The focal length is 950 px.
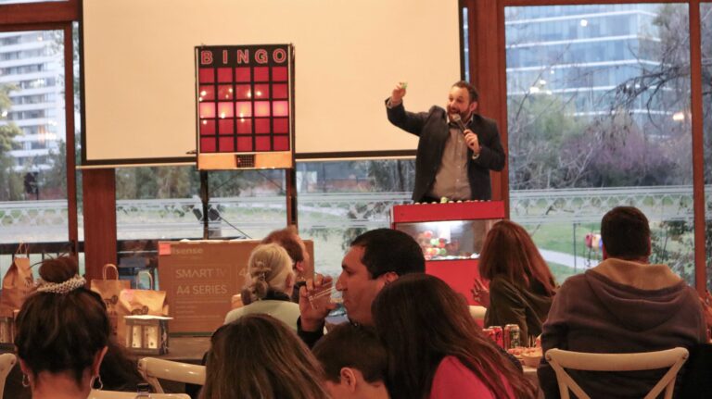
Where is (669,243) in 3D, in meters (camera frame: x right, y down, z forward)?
(2.45, 0.35, 7.42)

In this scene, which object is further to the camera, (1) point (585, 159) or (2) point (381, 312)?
(1) point (585, 159)

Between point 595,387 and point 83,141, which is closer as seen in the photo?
point 595,387

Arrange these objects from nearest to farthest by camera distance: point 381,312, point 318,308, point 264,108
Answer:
point 381,312
point 318,308
point 264,108

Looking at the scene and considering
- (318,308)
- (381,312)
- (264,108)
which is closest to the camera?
(381,312)

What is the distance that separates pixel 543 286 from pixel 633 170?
3.46m

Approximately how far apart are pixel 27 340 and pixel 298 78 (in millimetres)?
4984

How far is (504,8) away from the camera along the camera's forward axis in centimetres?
730

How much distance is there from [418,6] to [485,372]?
517 centimetres

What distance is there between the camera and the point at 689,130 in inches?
291

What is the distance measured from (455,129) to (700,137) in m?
2.48

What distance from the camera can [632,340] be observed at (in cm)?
343

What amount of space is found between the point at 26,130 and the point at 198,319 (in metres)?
2.46

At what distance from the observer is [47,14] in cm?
743

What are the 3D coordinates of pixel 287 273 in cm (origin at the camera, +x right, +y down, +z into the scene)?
(-30, 32, 414)

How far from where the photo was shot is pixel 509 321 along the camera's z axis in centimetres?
414

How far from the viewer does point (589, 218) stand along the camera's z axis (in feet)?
24.2

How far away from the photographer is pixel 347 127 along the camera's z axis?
702 cm

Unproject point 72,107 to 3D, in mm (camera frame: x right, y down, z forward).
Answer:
(-2219, -719, 7441)

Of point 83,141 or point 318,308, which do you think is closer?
point 318,308

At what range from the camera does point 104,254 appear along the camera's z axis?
741 centimetres

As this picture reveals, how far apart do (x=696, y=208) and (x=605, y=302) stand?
4309mm

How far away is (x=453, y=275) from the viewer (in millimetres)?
5383
